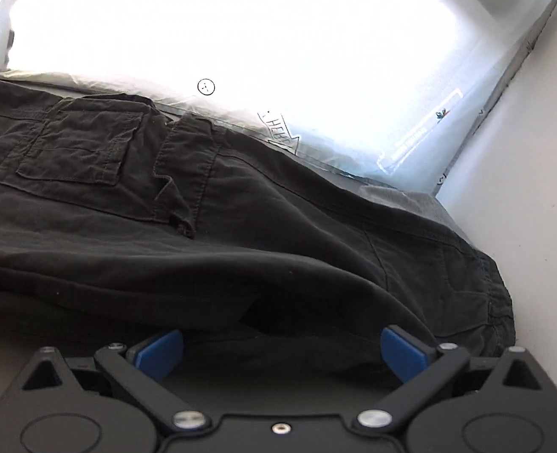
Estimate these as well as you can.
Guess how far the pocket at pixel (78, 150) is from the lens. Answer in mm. Its depth is about 209 mm.
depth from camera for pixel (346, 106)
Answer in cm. About 48.9 cm from the camera.
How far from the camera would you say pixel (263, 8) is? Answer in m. Its depth is about 0.364 m.
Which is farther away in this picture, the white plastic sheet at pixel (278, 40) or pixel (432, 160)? pixel (432, 160)
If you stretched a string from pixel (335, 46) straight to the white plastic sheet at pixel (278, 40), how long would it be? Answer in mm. Straight line: 88 mm.
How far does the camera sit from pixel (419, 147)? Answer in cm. It's 55.0 cm away.
